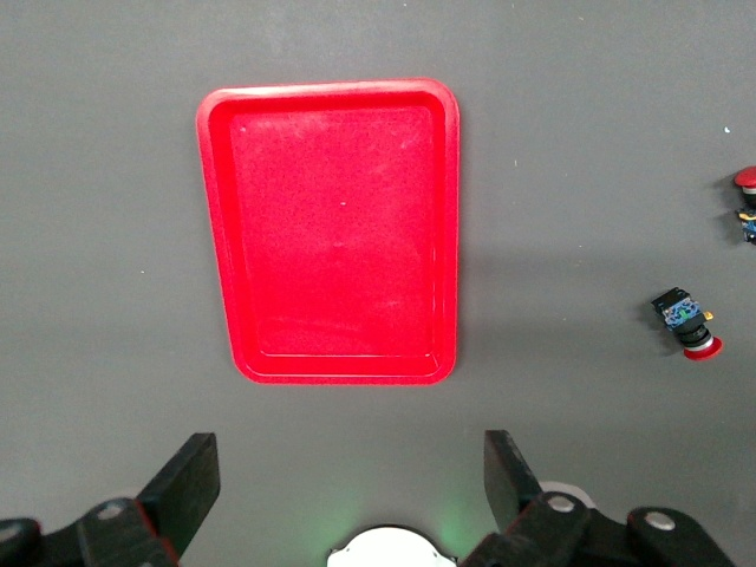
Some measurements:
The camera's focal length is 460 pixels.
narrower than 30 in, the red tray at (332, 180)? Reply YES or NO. YES.
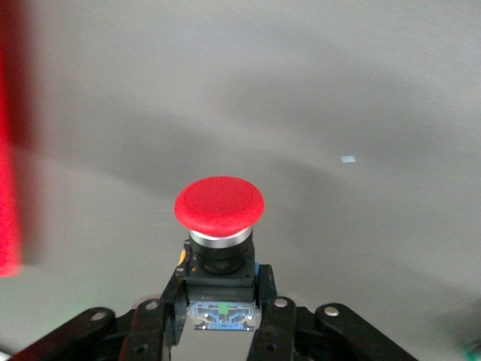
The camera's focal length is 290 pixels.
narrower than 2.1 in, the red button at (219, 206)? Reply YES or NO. YES.
